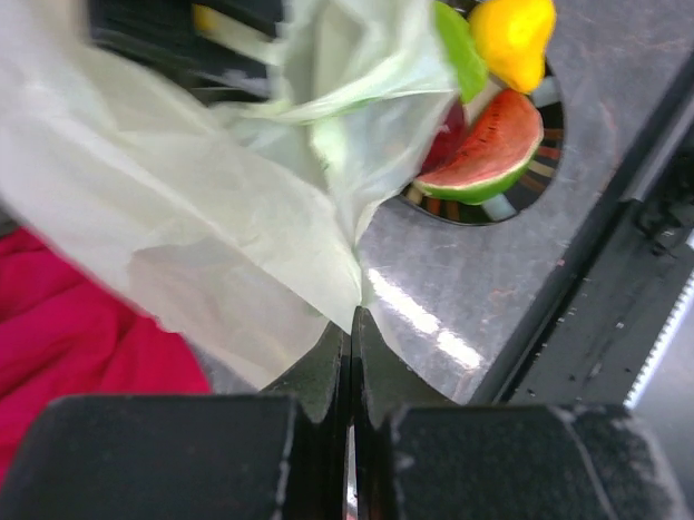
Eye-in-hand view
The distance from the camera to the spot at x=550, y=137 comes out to 42.8 centimetres.
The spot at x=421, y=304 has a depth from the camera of 40.3 centimetres.
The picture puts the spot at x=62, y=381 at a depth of 29.9 centimetres.
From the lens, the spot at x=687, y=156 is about 48.1 centimetres away.
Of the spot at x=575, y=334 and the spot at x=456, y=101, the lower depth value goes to the spot at x=456, y=101.
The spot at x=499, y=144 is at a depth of 38.9 centimetres.
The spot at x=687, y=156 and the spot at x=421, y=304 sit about 36.3 centimetres from each other.
